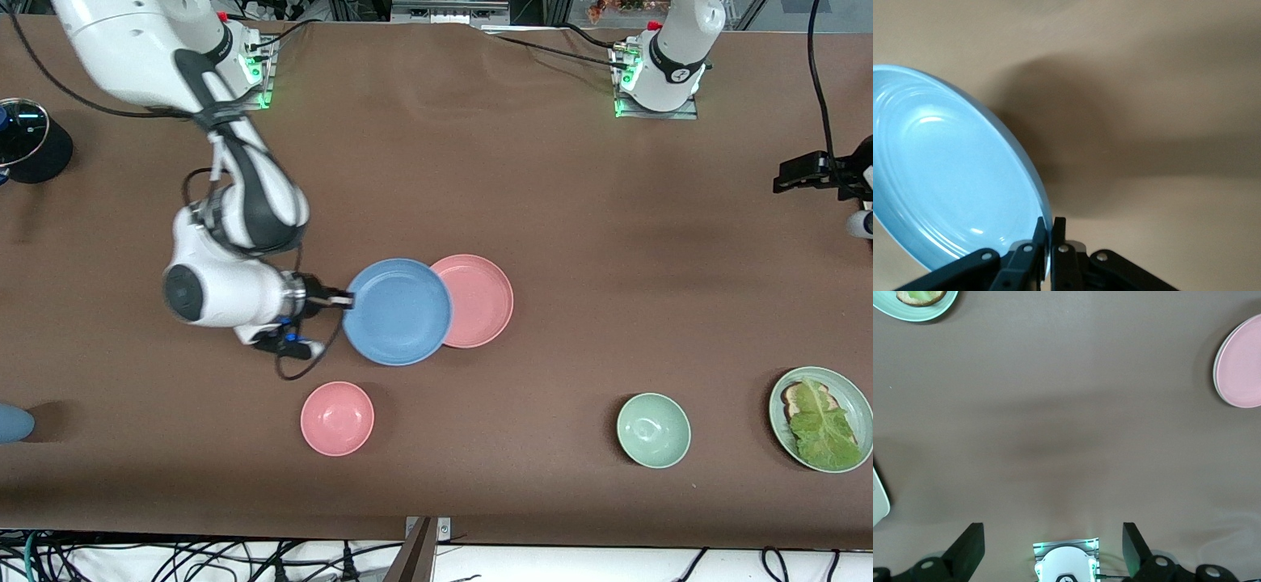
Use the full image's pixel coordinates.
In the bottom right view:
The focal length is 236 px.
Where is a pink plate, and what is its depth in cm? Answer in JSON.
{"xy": [1242, 364], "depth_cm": 52.4}
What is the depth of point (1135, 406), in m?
0.550
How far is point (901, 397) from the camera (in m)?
0.506
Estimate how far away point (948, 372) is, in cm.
49.4
